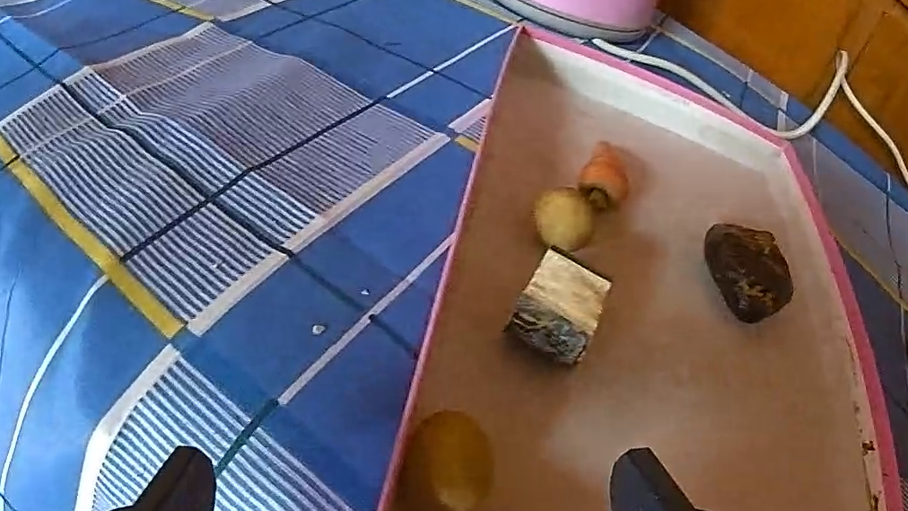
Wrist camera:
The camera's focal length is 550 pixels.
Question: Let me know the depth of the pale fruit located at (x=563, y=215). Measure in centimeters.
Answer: 19.1 centimeters

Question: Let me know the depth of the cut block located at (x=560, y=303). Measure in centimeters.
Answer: 15.5 centimeters

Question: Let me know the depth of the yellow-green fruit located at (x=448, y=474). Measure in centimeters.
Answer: 12.2 centimeters

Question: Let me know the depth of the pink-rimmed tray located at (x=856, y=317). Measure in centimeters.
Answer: 18.6 centimeters

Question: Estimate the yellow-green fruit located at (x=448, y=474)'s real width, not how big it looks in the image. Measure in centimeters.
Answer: 2.3 centimeters

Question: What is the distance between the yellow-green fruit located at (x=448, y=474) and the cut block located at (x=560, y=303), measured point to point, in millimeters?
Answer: 62 millimeters

